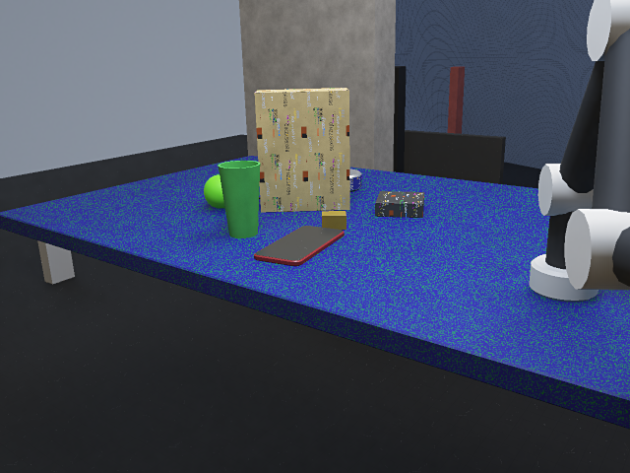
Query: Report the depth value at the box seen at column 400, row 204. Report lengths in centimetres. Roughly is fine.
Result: 102 cm.
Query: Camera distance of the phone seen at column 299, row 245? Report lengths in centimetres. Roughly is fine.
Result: 87 cm.
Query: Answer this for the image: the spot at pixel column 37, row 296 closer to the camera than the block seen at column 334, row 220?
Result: No.
